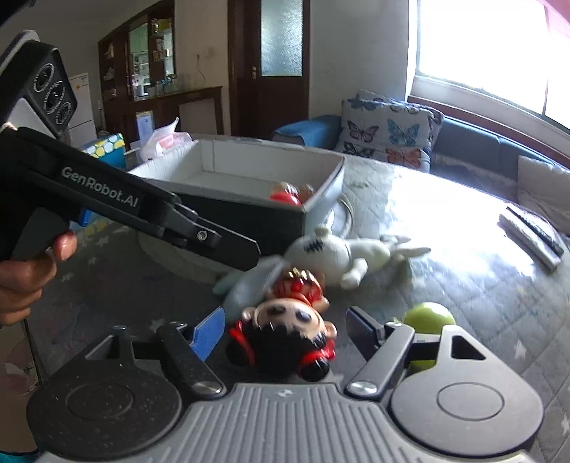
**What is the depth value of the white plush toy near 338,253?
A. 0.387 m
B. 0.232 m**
B

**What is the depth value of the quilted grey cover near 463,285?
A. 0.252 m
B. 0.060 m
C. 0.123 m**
A

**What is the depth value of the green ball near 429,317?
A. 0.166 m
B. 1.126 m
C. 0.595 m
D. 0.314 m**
A

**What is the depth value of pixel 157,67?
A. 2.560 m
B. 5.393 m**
A

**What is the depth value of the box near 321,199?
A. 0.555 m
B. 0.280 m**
B

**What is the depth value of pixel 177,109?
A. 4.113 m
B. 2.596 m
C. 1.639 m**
B

